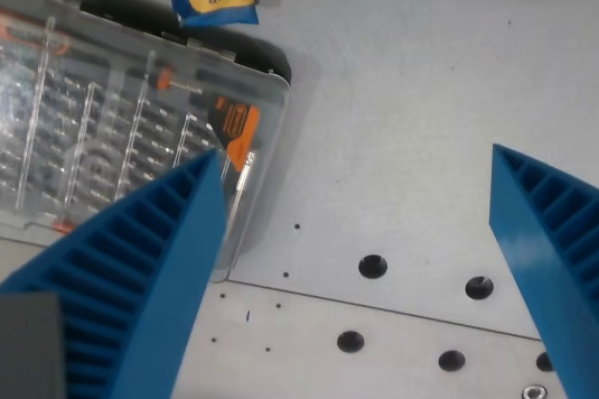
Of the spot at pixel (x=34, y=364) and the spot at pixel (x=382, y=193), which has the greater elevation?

the spot at pixel (x=34, y=364)

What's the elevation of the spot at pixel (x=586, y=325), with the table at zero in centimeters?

around 27.5 cm

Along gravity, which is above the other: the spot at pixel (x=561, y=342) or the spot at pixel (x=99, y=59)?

the spot at pixel (x=561, y=342)

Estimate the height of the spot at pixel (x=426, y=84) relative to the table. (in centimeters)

around 0.0 cm

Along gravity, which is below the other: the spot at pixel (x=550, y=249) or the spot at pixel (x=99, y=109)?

the spot at pixel (x=99, y=109)

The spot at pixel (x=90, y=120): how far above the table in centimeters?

around 2.1 cm

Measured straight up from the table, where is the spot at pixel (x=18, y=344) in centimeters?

around 28.8 cm

